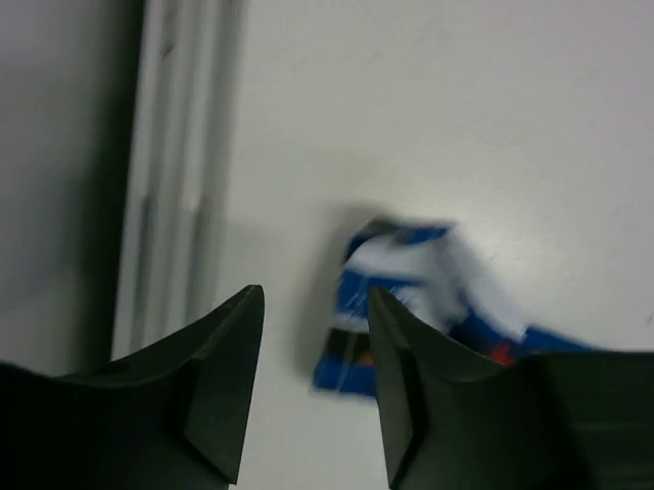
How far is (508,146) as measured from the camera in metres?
0.252

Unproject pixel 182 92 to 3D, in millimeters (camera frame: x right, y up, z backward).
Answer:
(-84, 91, -231)

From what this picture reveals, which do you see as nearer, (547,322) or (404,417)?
(404,417)

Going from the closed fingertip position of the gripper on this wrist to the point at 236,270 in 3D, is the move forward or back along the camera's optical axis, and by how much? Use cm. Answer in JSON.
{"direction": "forward", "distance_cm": 8.7}

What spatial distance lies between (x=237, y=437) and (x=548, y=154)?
250mm

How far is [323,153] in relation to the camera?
23.3cm

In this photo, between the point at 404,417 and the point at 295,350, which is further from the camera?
the point at 295,350

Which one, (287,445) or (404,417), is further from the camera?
(287,445)

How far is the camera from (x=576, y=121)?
25.8 centimetres

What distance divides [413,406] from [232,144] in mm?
190

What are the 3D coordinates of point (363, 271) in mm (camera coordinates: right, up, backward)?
(21, -13, -238)

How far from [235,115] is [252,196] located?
1.80 inches

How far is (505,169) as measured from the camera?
9.97 inches

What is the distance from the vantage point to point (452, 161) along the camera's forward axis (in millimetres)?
247

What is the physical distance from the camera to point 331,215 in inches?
9.43

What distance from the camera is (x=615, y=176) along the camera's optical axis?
26.8 cm

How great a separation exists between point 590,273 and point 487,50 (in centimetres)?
16.5

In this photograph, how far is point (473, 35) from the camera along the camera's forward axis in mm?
239

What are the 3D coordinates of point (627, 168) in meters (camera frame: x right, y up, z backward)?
(0.204, 0.054, -0.269)

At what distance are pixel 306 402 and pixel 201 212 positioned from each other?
0.440ft

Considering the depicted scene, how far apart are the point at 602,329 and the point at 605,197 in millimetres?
93

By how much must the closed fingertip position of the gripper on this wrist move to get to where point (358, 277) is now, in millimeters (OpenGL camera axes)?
(24, -1, -88)

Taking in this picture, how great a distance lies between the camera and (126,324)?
0.861 feet

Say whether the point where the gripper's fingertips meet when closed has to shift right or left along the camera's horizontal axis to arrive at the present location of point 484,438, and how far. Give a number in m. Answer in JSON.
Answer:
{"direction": "right", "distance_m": 0.025}

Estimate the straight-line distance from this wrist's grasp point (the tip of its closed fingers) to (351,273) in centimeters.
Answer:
9.0
